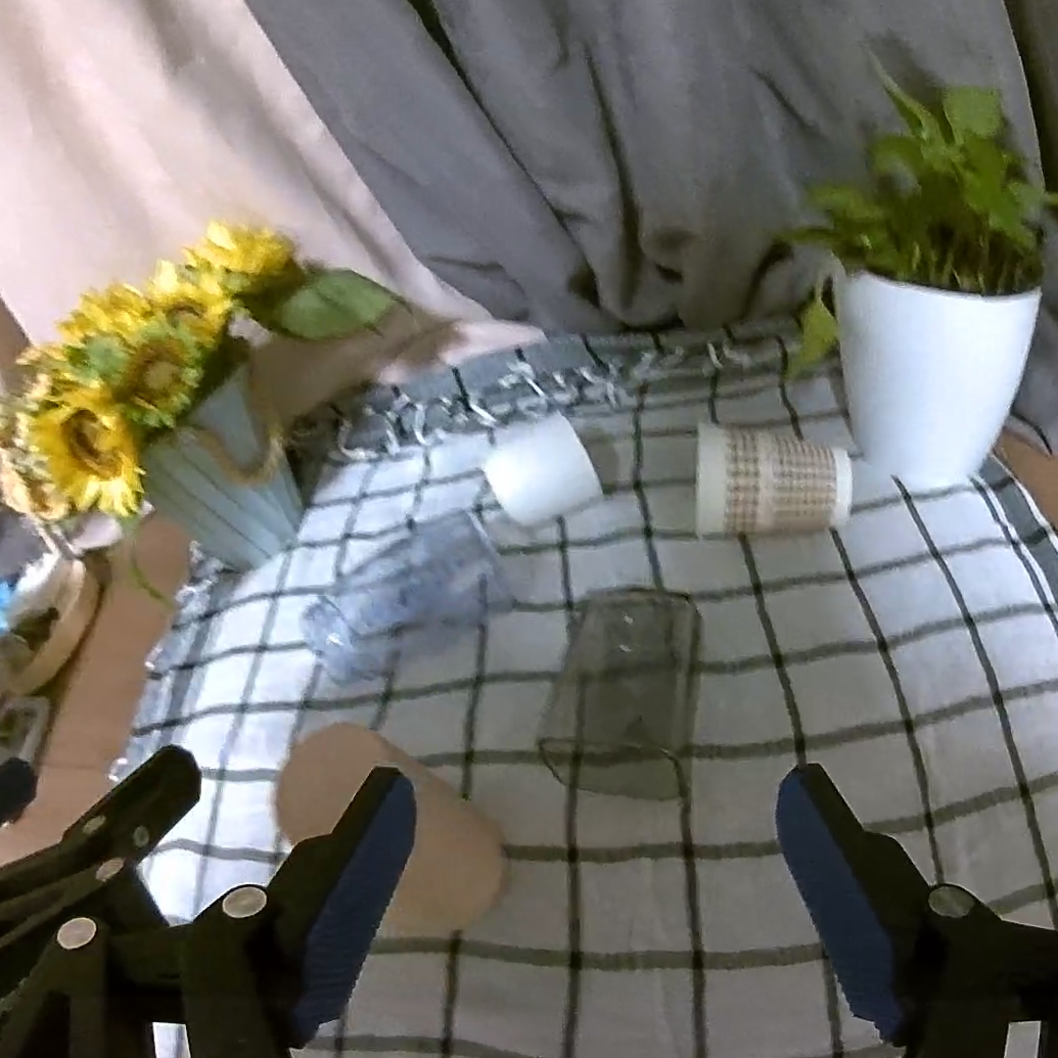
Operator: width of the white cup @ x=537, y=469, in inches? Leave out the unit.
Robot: 2.6
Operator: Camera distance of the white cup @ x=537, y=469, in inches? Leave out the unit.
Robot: 16.0
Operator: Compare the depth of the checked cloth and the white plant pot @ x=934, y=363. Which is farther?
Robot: white plant pot
